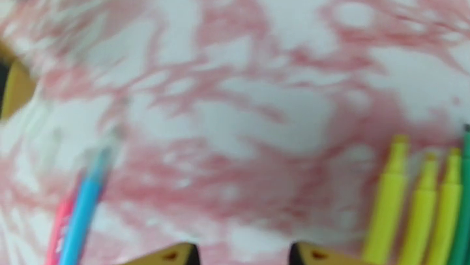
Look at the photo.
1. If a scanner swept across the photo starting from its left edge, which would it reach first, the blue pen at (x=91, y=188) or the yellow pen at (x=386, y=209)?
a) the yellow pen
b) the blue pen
b)
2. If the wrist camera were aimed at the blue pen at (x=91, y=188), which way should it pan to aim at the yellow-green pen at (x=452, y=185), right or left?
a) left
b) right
b)
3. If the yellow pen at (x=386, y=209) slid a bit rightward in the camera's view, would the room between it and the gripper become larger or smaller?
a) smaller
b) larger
b)
